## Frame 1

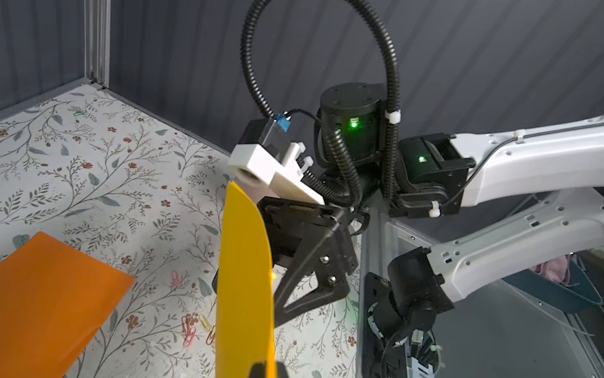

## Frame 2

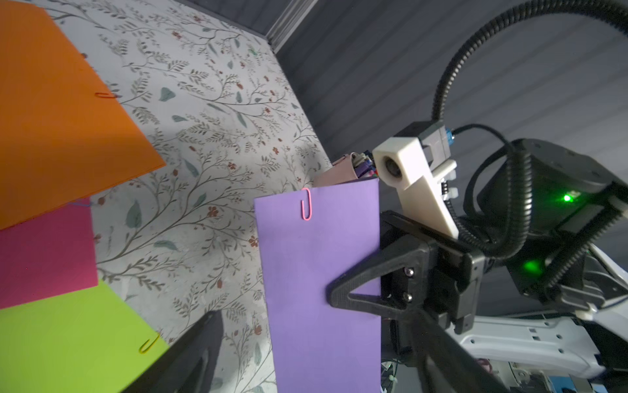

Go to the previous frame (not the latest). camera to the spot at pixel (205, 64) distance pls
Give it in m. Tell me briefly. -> 0.692 meters or so.
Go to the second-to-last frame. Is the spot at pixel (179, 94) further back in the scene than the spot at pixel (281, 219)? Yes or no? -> Yes
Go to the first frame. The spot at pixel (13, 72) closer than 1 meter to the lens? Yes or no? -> Yes
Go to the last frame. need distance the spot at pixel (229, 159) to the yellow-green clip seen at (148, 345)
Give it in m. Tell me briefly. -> Straight line: 0.256 meters.
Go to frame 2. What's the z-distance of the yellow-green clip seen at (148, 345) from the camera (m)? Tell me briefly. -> I'd estimate 0.214 meters.
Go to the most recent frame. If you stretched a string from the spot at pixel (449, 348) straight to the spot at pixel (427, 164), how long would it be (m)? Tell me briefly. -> ~0.114 meters
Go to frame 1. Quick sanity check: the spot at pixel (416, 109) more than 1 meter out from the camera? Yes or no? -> No
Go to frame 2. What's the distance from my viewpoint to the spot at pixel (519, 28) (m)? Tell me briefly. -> That's 0.456 meters.
